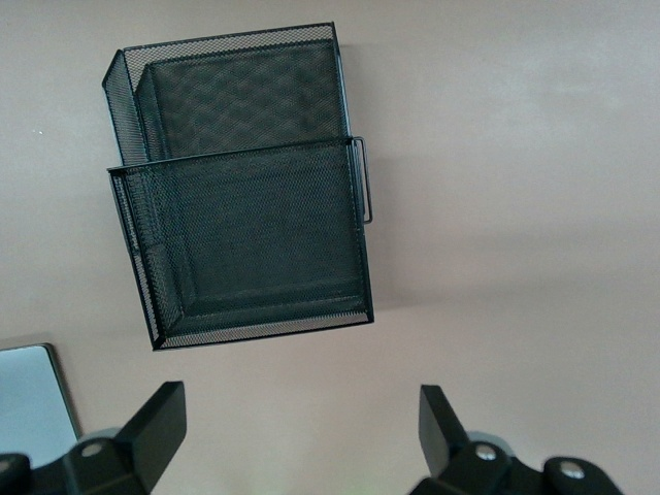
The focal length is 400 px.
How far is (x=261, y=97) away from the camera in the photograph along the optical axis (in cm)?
52.7

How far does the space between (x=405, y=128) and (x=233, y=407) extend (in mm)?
491

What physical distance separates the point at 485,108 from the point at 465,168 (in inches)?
3.27

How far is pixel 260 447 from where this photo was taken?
0.636 m

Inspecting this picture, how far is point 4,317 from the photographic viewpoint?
580mm

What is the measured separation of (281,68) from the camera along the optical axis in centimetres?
52.1

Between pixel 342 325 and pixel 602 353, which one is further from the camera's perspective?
pixel 602 353

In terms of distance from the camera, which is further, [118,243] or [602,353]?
[602,353]

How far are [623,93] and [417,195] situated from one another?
1.019 ft

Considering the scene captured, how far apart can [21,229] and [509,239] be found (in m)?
0.695

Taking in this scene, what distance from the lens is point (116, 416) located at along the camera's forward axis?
618mm

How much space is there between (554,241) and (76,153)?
2.239ft

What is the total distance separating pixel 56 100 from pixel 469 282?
62.2cm

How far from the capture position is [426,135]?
544 mm

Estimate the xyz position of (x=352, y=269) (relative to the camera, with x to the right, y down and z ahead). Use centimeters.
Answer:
(2.6, 2.8, 54.2)

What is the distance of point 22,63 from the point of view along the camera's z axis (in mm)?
513

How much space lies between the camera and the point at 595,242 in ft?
1.904

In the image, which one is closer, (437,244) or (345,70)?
(345,70)

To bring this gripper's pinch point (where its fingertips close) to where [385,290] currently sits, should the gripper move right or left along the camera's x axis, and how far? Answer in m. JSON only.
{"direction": "right", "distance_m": 0.088}

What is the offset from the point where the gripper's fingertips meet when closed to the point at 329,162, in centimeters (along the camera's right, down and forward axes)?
(0.7, -15.6, 27.8)

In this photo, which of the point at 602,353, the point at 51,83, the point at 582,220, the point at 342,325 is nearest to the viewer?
the point at 342,325

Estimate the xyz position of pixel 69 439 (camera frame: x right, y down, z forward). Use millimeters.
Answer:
(-410, 297, 616)

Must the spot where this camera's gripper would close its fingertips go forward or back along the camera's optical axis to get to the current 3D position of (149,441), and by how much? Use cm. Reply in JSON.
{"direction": "back", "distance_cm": 4.4}

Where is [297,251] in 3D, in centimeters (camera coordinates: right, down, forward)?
(-4.7, 0.3, 54.0)

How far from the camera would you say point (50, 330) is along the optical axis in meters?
0.586

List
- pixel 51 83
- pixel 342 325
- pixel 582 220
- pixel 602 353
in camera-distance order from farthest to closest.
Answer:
pixel 602 353
pixel 582 220
pixel 51 83
pixel 342 325

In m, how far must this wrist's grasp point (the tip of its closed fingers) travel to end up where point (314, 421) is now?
0.512
